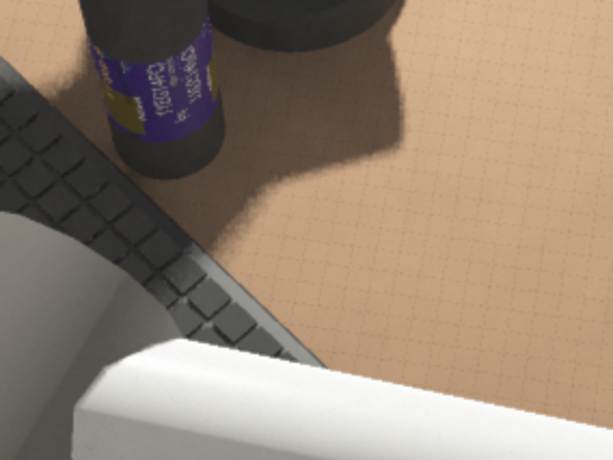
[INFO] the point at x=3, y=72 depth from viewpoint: 1.20 m
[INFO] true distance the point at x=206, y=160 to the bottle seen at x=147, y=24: 0.14 m
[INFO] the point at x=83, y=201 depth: 1.16 m
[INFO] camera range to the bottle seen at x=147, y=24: 1.05 m
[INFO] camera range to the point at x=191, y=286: 1.13 m
